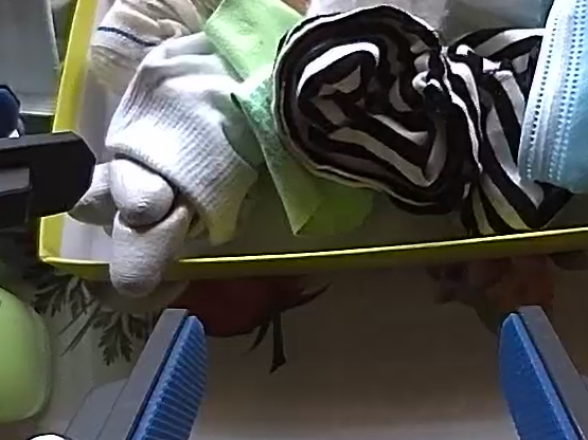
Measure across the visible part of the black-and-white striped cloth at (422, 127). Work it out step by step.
Actual size ≈ 5.2 cm
Edges: (409, 209), (437, 36)
Size in the image = sqrt((437 - 409)^2 + (209 - 36)^2) = 175 px
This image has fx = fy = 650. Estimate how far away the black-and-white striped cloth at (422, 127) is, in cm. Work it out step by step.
Distance from the camera = focal length * actual size / size in the image = 650 * 5.2 / 175 = 19.3 cm
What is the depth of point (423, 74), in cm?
18.5
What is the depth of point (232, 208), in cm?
20.8
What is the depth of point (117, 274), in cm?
18.6
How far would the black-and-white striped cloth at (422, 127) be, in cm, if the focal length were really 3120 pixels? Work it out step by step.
Distance from the camera = focal length * actual size / size in the image = 3120 * 5.2 / 175 = 92.7 cm
